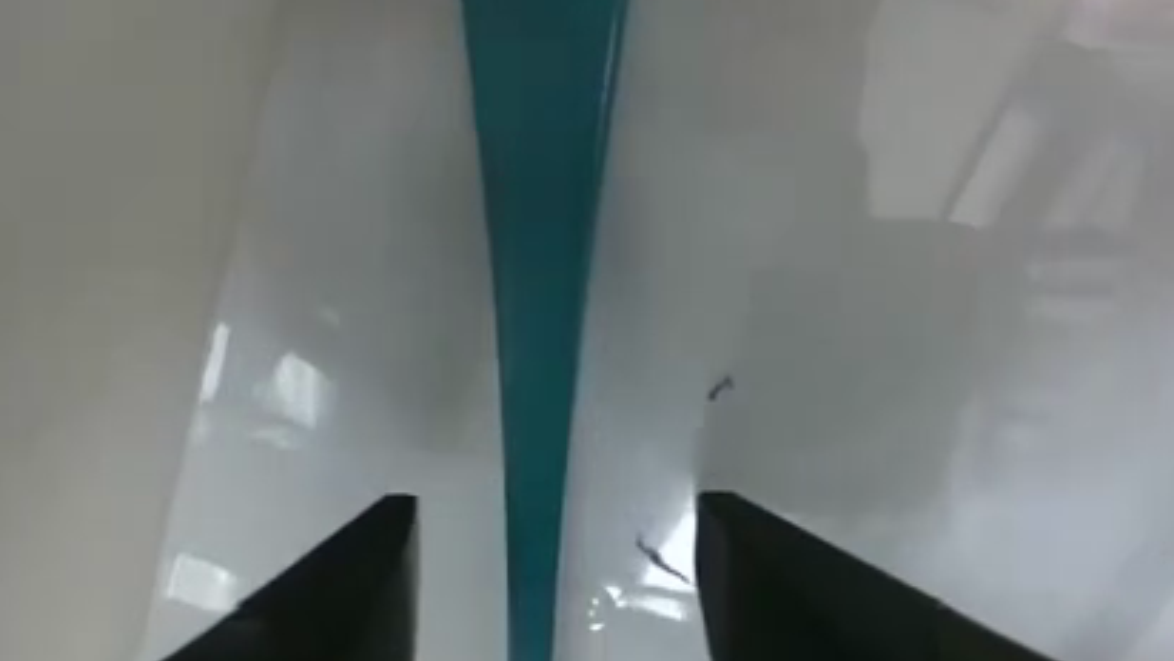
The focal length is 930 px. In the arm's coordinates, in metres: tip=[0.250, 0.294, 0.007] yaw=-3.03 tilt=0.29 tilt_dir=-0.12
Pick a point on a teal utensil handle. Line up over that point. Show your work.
Teal utensil handle: at (542, 143)
Spot straight below the gripper: (574, 522)
Gap right in the image ~ -0.005 m
Gap up in the image ~ 0.046 m
Image right, in the arm's axes = (cos(yaw), sin(yaw)) = (cos(-3.03), sin(-3.03)) = (-0.994, -0.111)
Image up, in the arm's axes = (-sin(yaw), cos(yaw)) = (0.111, -0.994)
Move = gap right * image right + gap up * image up = -0.005 * (-0.994, -0.111) + 0.046 * (0.111, -0.994) = (0.010, -0.045) m
New position = tip + move = (0.250, 0.294) + (0.010, -0.045) = (0.260, 0.249) m
Distance to move = sqrt(0.010**2 + (-0.045)**2) = 0.046 m
Lined up before the move (within 0.02 m)? 0.046 >= 0.02, so no
